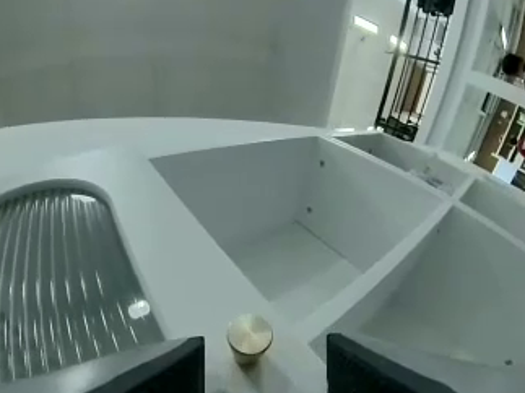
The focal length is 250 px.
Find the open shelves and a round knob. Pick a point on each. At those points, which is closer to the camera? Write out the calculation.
Open shelves: pixel (295, 221), depth ≈ 69.6 cm
Round knob: pixel (247, 340), depth ≈ 10.7 cm
Depths: 10.7 < 69.6
Closer: round knob
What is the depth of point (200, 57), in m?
4.128
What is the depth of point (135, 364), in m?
0.072
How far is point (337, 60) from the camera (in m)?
4.662
